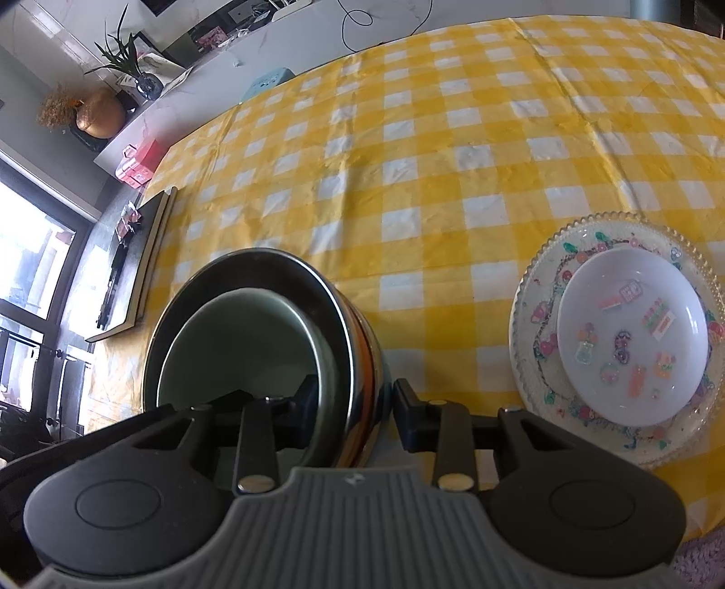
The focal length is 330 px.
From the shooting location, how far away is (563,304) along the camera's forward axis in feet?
0.503

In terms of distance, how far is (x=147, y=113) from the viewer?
138.5 cm

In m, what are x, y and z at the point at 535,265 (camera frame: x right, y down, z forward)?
(0.102, -0.022, 0.174)

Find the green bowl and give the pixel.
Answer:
[245,345]

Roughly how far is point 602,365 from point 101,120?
2355mm

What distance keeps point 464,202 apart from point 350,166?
115 millimetres

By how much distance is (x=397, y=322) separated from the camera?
217 millimetres

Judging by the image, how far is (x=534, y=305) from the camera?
0.169 metres

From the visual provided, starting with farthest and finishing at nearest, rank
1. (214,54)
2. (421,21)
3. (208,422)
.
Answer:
(214,54) → (421,21) → (208,422)

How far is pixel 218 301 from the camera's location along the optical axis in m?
0.144

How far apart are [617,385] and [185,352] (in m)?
0.218

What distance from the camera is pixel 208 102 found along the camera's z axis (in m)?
1.375

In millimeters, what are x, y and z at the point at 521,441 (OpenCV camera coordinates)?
(39, 32, 69)

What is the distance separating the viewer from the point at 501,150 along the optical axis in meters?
0.233

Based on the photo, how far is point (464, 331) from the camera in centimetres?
19.6

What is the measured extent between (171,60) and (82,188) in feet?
3.713

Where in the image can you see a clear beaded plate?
(535,317)

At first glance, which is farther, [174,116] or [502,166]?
[174,116]

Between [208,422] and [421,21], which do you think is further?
[421,21]
